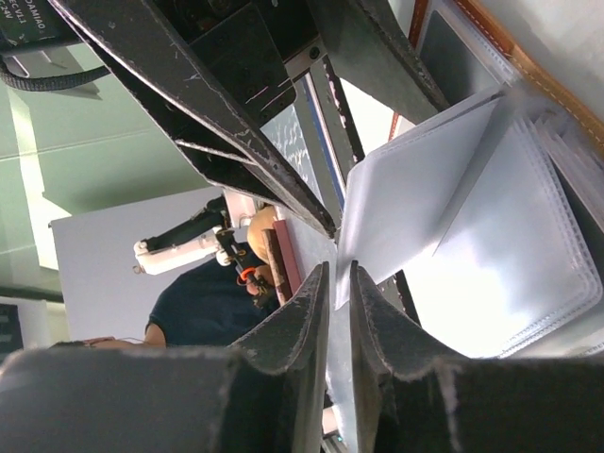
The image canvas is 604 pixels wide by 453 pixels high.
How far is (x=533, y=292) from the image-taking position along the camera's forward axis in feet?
0.378

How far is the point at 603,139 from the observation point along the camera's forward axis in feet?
0.317

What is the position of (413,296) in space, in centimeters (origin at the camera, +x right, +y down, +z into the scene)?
(7.1, 4.5, 25.3)

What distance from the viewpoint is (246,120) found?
137mm

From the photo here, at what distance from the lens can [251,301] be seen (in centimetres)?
118.5

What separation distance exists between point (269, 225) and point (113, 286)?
1.369 meters

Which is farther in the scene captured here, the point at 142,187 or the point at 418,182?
the point at 142,187

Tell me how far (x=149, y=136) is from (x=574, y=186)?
5.755 feet

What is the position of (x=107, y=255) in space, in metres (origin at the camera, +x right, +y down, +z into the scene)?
(-0.907, 0.135, 2.001)

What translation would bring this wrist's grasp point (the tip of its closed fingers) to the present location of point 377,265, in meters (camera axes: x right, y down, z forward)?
(0.017, -0.001, 0.015)

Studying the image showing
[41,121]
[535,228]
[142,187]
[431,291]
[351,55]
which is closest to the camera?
[535,228]

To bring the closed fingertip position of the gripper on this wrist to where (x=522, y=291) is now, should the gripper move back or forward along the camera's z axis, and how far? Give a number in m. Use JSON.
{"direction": "back", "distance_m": 0.028}

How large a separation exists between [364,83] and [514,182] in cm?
9.0

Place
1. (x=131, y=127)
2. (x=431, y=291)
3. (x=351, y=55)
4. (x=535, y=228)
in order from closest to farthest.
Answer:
1. (x=535, y=228)
2. (x=351, y=55)
3. (x=431, y=291)
4. (x=131, y=127)

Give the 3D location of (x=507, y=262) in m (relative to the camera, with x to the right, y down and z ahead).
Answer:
(0.068, 0.012, 0.128)

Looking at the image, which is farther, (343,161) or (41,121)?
(41,121)

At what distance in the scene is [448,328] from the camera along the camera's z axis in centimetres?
21.5

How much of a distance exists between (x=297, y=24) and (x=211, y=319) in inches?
42.22

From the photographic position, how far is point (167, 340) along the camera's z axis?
115.3 cm

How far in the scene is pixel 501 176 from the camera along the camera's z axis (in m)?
0.121

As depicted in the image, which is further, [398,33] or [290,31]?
[290,31]

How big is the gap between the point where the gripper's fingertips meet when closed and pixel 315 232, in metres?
0.335

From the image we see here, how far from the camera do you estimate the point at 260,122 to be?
0.195 m

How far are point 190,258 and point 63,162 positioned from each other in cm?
99.4

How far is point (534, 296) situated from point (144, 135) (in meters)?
1.734

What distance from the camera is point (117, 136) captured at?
163.1 cm

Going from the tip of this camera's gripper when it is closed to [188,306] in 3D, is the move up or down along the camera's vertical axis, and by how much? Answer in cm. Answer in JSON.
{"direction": "down", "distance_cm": 21.2}
